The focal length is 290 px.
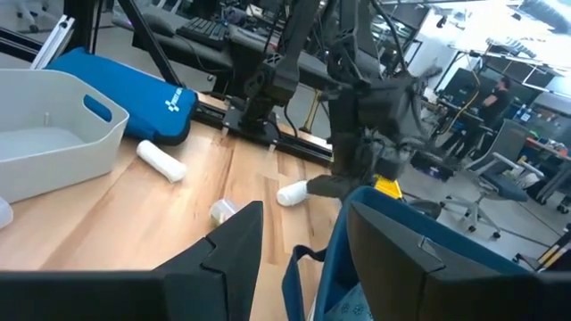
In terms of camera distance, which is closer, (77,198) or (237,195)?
(77,198)

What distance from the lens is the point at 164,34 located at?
2.866ft

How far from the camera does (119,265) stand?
27.3 centimetres

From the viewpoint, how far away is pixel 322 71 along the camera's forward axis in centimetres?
99.6

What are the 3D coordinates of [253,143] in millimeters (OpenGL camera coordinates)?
(-64, 43, -625)

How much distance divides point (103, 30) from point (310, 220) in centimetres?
54.9

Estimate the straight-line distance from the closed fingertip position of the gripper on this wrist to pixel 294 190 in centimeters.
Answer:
38.1

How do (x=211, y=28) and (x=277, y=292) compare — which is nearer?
(x=277, y=292)

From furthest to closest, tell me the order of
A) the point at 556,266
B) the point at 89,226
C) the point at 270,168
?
the point at 556,266 → the point at 270,168 → the point at 89,226

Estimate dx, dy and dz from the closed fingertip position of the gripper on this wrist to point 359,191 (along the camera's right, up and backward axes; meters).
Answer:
(0.072, -0.012, -0.205)

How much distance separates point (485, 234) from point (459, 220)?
0.867 feet

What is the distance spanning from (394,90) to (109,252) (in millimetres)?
388

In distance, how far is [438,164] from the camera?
4144 mm

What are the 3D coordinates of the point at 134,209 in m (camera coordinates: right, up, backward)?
(-0.176, -0.054, -0.339)

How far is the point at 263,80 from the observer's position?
1.846ft

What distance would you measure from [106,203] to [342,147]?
1.051 feet

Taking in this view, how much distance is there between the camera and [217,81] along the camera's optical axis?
94.4 cm

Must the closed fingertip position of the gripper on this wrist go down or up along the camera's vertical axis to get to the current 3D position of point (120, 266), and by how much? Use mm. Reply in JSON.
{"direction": "down", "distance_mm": 80}

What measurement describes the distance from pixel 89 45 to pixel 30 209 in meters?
0.383

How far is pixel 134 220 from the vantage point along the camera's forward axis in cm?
32.5

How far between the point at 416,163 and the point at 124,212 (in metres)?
4.369

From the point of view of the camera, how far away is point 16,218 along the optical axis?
0.889 ft

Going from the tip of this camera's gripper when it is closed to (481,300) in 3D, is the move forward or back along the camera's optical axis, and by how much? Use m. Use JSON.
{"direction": "back", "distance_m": 0.062}

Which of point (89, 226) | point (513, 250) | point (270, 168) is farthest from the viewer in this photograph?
point (513, 250)

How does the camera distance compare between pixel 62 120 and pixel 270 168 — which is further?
pixel 270 168

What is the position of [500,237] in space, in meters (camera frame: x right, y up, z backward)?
(2.316, -0.795, -3.053)

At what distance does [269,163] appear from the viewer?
0.576 m
